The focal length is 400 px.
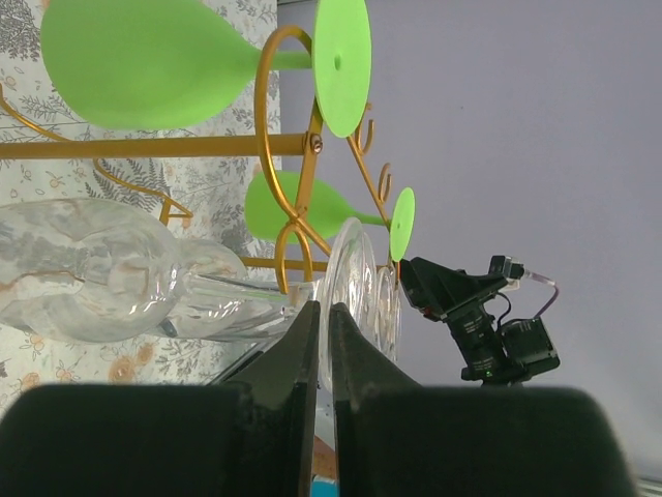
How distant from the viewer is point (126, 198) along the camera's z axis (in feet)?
1.63

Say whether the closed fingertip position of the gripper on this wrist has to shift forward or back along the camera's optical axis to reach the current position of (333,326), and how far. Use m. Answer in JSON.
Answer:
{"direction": "back", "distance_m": 0.036}

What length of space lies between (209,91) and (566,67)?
0.77 meters

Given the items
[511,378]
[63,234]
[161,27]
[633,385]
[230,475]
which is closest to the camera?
[230,475]

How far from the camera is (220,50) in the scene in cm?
20.9

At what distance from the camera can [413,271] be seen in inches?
22.94

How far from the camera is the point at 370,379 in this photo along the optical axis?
0.08 meters

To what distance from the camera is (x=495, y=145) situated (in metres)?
0.81

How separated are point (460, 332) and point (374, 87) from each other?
566 mm

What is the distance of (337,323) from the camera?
0.374 ft

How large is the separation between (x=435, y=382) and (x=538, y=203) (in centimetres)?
47.9

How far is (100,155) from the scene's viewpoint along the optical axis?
0.742 feet

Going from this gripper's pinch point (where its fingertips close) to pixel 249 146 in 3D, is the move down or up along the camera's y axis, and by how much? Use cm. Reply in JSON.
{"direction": "up", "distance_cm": 7.0}

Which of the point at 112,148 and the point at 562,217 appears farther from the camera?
the point at 562,217

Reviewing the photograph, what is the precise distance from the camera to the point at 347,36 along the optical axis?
201 millimetres

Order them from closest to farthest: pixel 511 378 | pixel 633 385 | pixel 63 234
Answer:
pixel 63 234 → pixel 511 378 → pixel 633 385

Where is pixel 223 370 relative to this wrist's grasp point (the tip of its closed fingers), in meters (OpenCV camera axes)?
(-0.197, 0.194, 0.585)

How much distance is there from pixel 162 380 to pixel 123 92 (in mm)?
473

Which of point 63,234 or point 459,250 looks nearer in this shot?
point 63,234

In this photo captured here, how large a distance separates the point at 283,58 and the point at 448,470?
205 mm

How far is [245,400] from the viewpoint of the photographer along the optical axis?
35 mm

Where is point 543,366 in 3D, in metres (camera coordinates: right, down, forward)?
(0.293, 0.156, 0.557)

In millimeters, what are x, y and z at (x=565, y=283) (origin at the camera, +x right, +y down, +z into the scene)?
(479, 61, 825)

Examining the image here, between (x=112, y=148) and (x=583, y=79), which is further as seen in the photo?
(x=583, y=79)

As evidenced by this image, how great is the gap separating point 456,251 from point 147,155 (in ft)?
2.52

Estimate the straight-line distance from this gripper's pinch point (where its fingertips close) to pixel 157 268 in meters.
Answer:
0.07

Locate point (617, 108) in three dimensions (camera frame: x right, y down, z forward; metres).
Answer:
(0.520, -0.267, 0.729)
